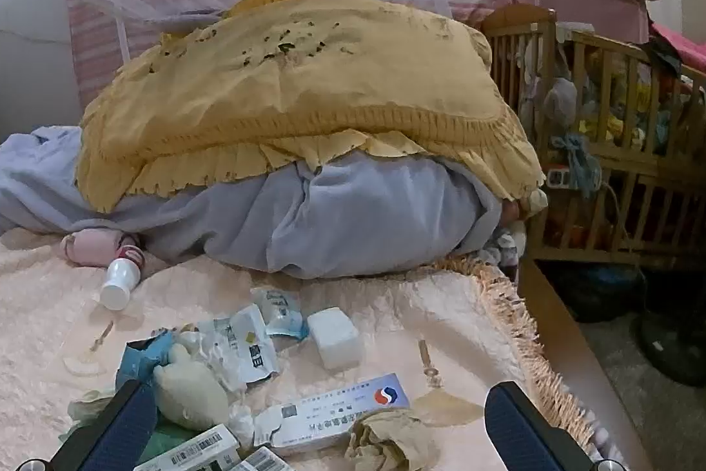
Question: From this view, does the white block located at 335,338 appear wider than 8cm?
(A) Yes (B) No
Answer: (B) No

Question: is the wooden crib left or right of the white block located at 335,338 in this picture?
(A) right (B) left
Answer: (A) right

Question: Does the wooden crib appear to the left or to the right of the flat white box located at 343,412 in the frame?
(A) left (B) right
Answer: (B) right

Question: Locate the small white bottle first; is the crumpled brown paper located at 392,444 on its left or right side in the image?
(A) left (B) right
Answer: (B) right

